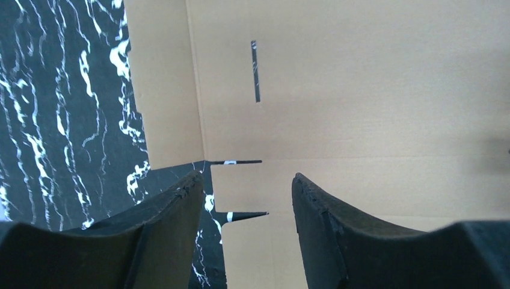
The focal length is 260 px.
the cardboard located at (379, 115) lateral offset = right 4.8 in
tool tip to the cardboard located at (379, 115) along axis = 3.6 in
